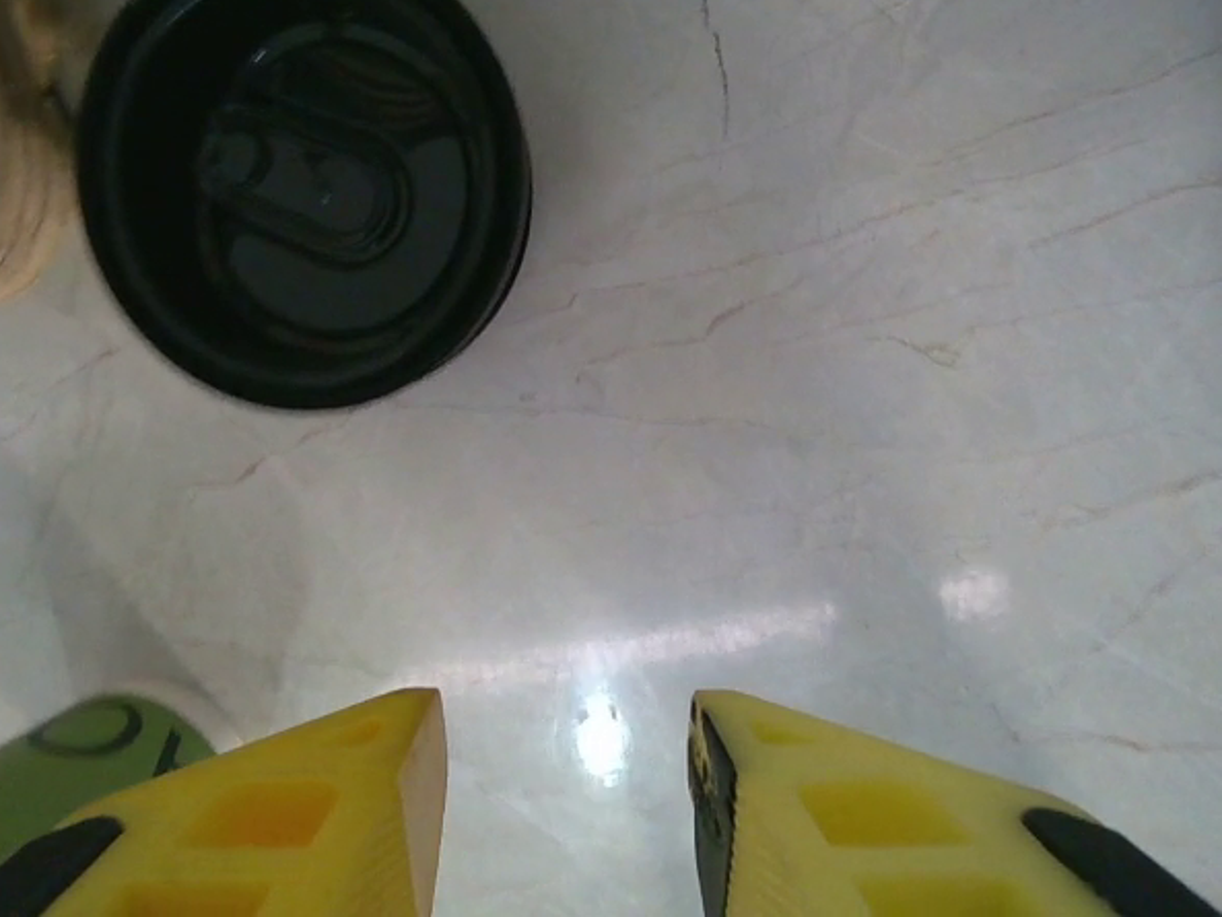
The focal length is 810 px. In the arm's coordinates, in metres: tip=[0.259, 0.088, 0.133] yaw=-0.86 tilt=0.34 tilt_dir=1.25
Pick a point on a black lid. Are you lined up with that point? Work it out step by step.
Black lid: at (306, 163)
Where the gripper would land: (647, 483)
Gap right in the picture: about -0.073 m
Gap up in the picture: about 0.079 m
Picture right, in the arm's axes = (cos(yaw), sin(yaw)) = (cos(-0.86), sin(-0.86)) = (0.652, -0.758)
Picture up, in the arm's axes = (-sin(yaw), cos(yaw)) = (0.758, 0.652)
Move = gap right * picture right + gap up * picture up = -0.073 * (0.652, -0.758) + 0.079 * (0.758, 0.652) = (0.012, 0.107) m
Goal = tip + move = (0.259, 0.088) + (0.012, 0.107) = (0.271, 0.195) m
Length of the move = sqrt(0.012^2 + 0.107^2) = 0.108 m
Lined up (within 0.02 m)? 0.108 >= 0.02, so no
